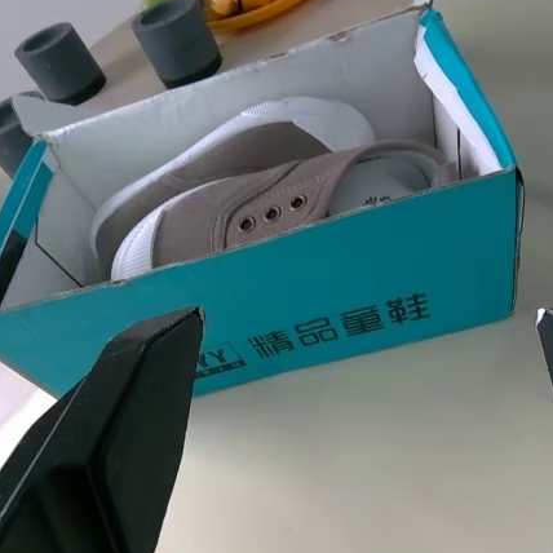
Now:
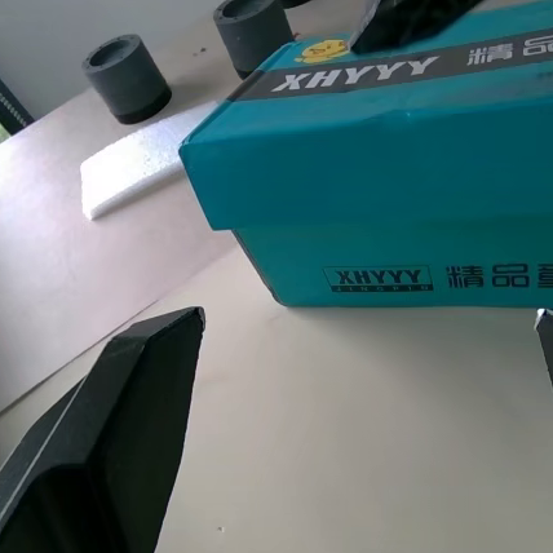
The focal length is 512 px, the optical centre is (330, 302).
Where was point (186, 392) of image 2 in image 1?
on the gripper
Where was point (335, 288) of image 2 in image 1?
hidden
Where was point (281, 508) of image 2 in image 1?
out of view
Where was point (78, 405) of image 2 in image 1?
on the gripper
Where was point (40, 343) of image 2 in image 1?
out of view
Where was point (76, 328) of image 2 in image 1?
out of view
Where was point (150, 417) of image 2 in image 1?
on the gripper
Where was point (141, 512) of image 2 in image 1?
on the gripper
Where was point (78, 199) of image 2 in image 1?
out of view
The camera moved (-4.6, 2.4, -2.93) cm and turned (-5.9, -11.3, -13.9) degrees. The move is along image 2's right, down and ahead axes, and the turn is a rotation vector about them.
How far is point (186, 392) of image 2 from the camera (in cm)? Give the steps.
In image 1: it moves with the camera, so can't triangulate
Estimated depth ≈ 9.1 cm
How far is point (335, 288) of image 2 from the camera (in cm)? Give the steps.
In image 1: hidden, so can't triangulate
Estimated depth ≈ 22.5 cm
